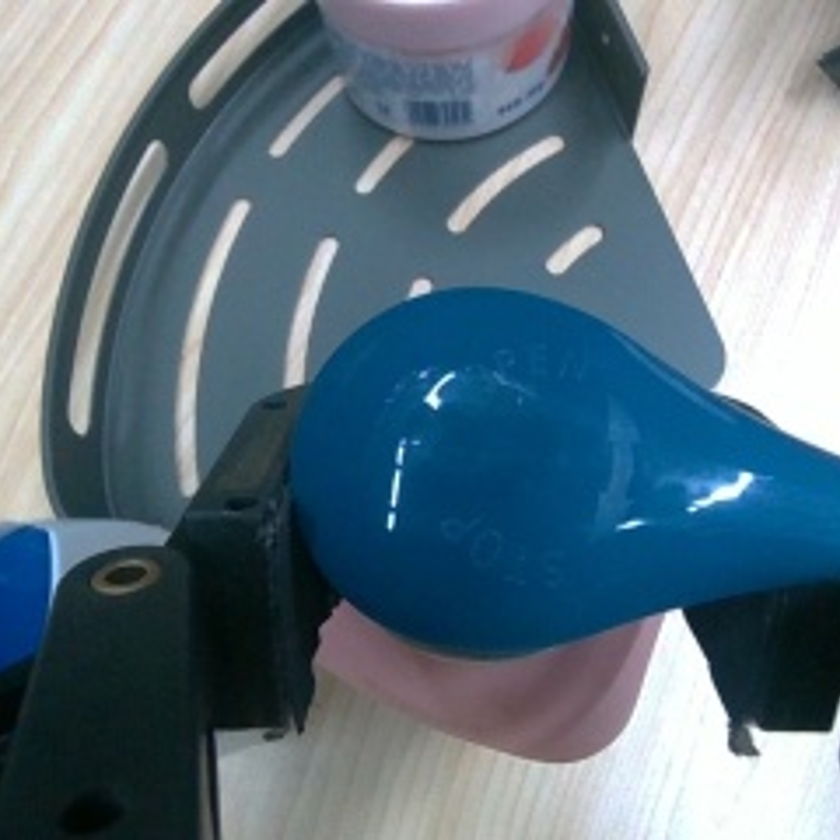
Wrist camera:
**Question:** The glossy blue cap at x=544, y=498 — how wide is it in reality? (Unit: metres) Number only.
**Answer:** 0.035

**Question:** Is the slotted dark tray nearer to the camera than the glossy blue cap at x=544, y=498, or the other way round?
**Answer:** glossy blue cap

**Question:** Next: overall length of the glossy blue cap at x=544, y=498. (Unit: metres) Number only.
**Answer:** 0.049

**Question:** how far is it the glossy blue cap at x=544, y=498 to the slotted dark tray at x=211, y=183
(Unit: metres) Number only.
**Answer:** 0.264

